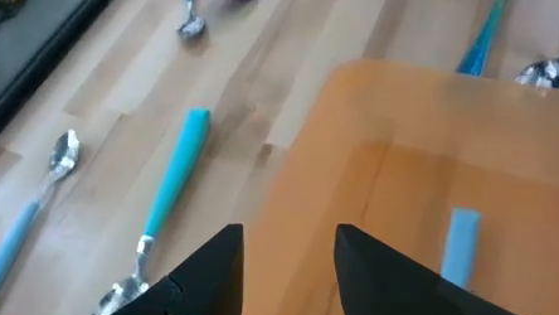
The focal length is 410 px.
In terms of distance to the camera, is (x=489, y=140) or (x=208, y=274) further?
(x=489, y=140)

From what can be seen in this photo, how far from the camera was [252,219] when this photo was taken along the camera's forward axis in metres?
0.277

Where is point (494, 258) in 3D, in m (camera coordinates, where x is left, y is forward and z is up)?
(-0.118, 0.230, -0.056)

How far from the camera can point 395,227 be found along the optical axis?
0.828ft

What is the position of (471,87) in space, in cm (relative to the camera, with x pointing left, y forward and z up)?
(-13.5, 29.7, 4.9)

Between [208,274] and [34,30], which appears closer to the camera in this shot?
[208,274]

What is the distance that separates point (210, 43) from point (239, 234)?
12.85 inches

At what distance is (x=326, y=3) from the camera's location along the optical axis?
386 mm

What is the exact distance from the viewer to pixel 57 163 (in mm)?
350

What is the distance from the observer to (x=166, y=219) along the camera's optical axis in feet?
0.958

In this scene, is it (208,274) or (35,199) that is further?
(35,199)

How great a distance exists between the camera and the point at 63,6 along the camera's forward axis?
236.9 centimetres

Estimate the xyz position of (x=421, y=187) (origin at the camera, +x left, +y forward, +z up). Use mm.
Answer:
(-89, 263, -19)

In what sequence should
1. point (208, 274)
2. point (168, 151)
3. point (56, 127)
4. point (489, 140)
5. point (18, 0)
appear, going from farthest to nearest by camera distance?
1. point (18, 0)
2. point (56, 127)
3. point (168, 151)
4. point (489, 140)
5. point (208, 274)

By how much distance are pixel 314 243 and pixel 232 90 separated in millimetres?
159

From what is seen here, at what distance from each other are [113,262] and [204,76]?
0.180 meters

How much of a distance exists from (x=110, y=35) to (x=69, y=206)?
213 mm

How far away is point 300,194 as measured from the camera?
27.9 cm

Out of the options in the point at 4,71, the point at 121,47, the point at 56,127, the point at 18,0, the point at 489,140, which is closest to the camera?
the point at 489,140

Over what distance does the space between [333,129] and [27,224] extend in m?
0.257

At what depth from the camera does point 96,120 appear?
37.1 centimetres

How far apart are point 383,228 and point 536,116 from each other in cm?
12.6

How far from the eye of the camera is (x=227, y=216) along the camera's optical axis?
28.3 centimetres
